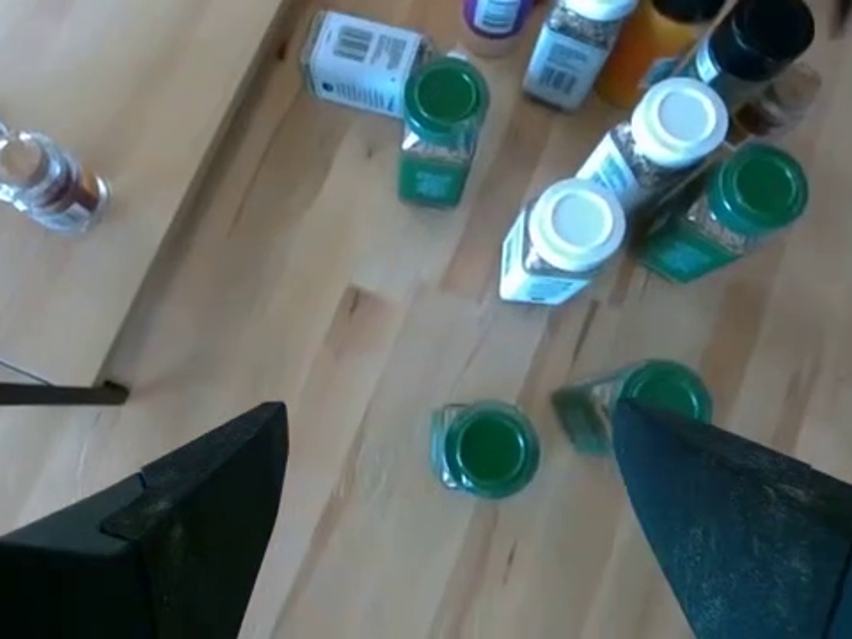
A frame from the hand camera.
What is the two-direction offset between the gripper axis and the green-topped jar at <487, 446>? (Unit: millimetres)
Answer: Move 33 millimetres to the right and 88 millimetres down.
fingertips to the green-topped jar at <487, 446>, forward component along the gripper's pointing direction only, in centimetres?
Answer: 13.3 centimetres.
